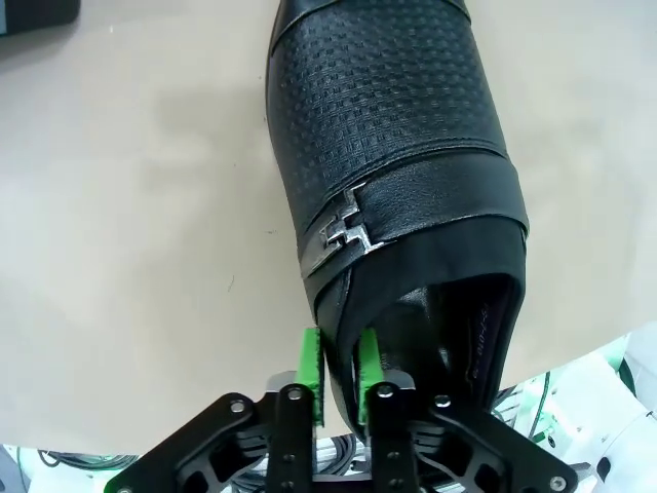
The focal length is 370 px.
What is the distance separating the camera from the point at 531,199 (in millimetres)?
205

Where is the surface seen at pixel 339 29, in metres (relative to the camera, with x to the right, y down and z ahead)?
(0.005, -0.082, 0.122)

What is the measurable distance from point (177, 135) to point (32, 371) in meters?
0.20

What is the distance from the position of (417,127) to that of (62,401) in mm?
287

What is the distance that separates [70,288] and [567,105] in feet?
1.06

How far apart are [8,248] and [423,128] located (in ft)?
0.78

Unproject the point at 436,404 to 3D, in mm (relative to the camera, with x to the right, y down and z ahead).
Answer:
(32, 45, 97)

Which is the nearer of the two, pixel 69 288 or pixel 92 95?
pixel 92 95

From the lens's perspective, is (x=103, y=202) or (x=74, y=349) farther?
(x=74, y=349)

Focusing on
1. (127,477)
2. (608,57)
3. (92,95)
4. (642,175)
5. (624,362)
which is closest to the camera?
(127,477)

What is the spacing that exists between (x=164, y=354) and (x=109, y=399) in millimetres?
66

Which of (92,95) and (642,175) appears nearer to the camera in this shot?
(92,95)

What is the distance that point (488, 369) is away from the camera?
0.418ft

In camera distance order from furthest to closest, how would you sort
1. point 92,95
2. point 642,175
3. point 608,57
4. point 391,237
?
1. point 642,175
2. point 608,57
3. point 92,95
4. point 391,237

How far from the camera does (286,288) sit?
201mm

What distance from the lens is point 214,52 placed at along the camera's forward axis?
15.5 cm

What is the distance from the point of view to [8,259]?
16.9 cm

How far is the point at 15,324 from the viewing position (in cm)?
18.3

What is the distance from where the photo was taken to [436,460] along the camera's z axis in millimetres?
96

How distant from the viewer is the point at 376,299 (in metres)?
0.11

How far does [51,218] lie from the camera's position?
0.17m

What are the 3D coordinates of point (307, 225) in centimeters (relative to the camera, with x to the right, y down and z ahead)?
(-0.7, -0.8, 13.1)

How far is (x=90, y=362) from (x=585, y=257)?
353 millimetres
